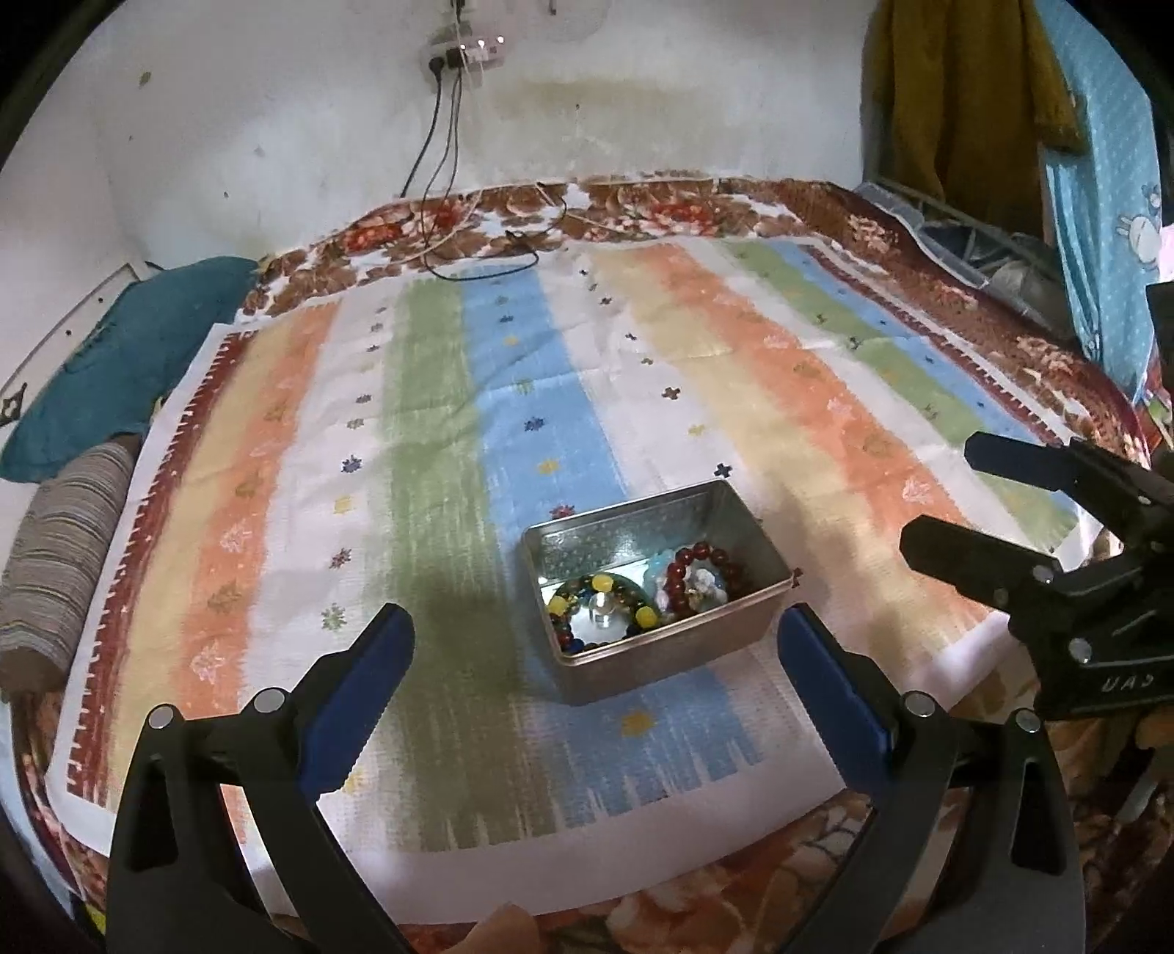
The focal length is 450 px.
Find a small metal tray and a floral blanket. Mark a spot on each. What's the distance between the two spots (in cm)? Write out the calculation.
Small metal tray: at (617, 538), depth ≈ 30.2 cm
Floral blanket: at (299, 492), depth ≈ 36.9 cm
Difference in the image plane ≈ 30.1 cm
Depth difference = 36.9 - 30.2 = 6.7 cm
Distance = √(difference in the image plane² + depth difference²) = √(30.1² + 6.7²) = 30.8 cm
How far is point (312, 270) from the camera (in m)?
0.736
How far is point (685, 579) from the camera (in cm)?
30.7
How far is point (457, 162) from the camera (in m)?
0.810
